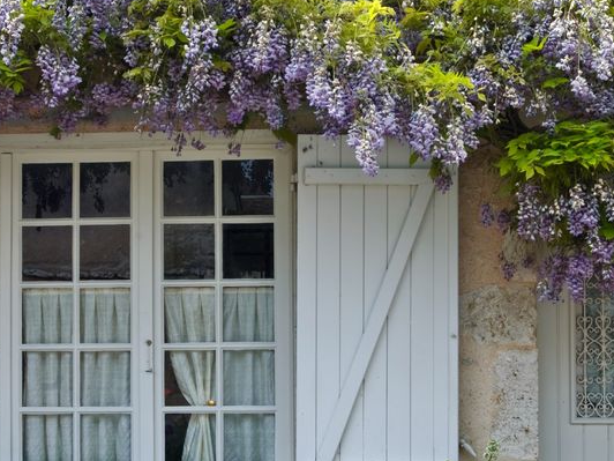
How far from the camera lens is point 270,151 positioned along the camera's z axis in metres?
4.34

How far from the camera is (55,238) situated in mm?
4497

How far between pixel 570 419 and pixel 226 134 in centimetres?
192

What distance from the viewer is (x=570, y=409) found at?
4.33 meters

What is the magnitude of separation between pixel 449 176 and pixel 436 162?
3.3 inches

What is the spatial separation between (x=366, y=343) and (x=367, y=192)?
61cm

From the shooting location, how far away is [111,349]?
4.42 m

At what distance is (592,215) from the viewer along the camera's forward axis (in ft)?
11.5

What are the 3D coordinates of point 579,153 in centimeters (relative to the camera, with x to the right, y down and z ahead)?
(95, -27, 348)

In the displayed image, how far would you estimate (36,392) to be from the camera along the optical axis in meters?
4.47

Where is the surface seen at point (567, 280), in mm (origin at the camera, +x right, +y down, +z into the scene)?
(979, 186, 3748)

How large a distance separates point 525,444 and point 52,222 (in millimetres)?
2237

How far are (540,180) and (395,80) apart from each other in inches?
26.4

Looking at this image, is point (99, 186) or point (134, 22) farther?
point (99, 186)

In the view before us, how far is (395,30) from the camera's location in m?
3.60

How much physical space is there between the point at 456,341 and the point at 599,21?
4.38 feet

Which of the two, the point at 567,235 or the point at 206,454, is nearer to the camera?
the point at 567,235

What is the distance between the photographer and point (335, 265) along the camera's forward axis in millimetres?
4054

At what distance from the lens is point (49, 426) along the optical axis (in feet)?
14.6

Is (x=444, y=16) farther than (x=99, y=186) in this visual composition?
No

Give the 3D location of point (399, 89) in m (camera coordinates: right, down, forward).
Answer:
(0.32, -0.49, 3.52)
